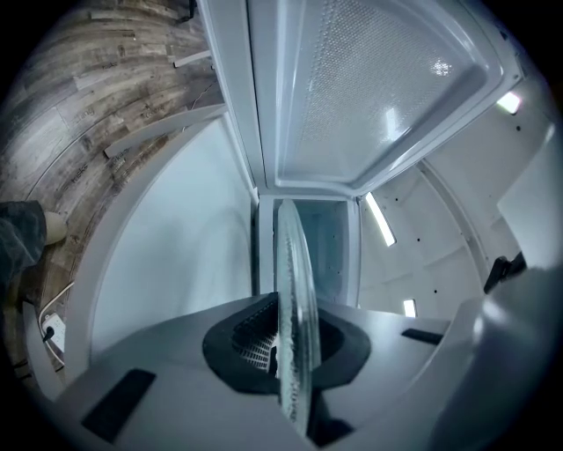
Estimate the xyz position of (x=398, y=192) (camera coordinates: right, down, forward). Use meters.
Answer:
(2.619, -0.751, 2.354)

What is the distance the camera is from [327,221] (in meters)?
0.428

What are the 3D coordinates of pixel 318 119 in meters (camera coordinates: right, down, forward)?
(0.036, -0.105, 0.108)

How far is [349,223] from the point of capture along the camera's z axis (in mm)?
287

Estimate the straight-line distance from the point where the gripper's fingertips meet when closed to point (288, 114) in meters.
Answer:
0.158

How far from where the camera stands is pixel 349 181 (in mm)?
230

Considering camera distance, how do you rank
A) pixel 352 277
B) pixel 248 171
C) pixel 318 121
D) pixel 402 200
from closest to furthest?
pixel 318 121
pixel 248 171
pixel 352 277
pixel 402 200

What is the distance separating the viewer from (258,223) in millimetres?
278

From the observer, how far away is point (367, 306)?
3.174m

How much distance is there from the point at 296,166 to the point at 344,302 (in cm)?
31.6

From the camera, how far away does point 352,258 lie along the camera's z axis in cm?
28.0

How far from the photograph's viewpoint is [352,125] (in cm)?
11.0

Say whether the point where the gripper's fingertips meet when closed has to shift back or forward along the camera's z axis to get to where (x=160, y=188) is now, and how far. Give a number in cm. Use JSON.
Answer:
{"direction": "back", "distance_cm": 6.3}

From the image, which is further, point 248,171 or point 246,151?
point 248,171

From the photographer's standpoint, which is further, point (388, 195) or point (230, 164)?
point (388, 195)

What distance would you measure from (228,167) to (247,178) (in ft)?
0.278

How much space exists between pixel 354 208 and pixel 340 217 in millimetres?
44

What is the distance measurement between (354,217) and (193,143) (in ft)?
1.039

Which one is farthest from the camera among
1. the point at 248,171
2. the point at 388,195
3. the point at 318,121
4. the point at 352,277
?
the point at 388,195

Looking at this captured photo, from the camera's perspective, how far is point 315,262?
0.520 meters

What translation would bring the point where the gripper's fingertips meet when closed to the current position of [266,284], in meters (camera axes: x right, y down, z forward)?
(-0.041, 0.071, 0.155)

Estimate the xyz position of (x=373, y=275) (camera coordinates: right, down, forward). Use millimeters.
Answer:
(2548, 1372, 3141)

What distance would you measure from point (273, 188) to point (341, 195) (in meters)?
0.159

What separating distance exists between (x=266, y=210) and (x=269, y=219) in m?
0.022

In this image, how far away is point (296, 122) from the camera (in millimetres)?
113

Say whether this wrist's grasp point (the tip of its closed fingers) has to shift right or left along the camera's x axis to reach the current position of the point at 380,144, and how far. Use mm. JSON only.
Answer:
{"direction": "right", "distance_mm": 117}
